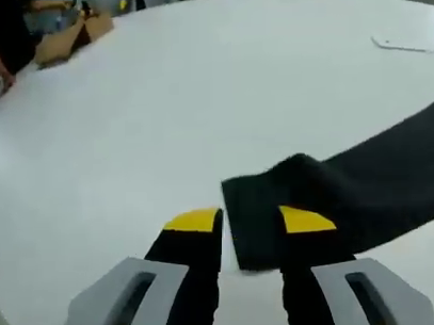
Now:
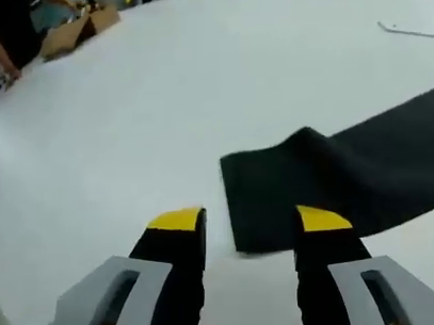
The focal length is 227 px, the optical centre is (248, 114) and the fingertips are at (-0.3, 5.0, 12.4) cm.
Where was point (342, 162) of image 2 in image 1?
[335, 187]
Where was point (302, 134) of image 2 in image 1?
[295, 160]
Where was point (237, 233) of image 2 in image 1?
[238, 253]
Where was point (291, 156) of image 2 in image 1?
[286, 181]
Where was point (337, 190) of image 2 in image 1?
[330, 212]
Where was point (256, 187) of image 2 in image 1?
[253, 212]
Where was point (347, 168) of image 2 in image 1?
[339, 193]
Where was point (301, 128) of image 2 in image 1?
[294, 154]
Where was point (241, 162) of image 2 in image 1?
[240, 187]
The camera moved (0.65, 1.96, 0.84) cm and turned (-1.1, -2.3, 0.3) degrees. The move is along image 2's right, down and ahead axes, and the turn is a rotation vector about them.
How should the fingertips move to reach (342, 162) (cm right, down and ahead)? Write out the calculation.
In image 1: (335, 187)
Lens distortion: too large to triangulate
Estimated depth ≈ 16.2 cm
Right of the camera ≈ 7.3 cm
Down from the camera ≈ 3.7 cm
From the fingertips = (right, down, depth) − fingertips = (7.3, 3.7, 16.2) − (-0.3, 5.0, 12.4) = (7.6, -1.3, 3.8) cm
Between the fingers? no
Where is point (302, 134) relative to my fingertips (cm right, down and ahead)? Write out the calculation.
In image 1: (295, 160)
Lens distortion: small
Without the rotation = (295, 160) rotated by (1.1, 2.3, -0.3) degrees = (305, 156)
Parallax in y = 156 − 134 = 22 px
Pixels from centre = 156 − 114 = 42 px
Depth = (focal length × move down − pixels from centre × move ahead) / parallax = (227 × 1.96 − 42 × 0.84) / 22 = (444.92 − 35.28) / 22 = 409.64 / 22 = 18.6 cm
Right of the camera = (x − centre x) × depth / focal length = (302 − 248) × 18.6 / 227 = 4.4 cm
Down from the camera = (y − centre y) × depth / focal length = (134 − 114) × 18.6 / 227 = 1.6 cm
From the fingertips = (right, down, depth) − fingertips = (4.4, 1.6, 18.6) − (-0.3, 5.0, 12.4) = (4.7, -3.4, 6.2) cm
Between the fingers? no
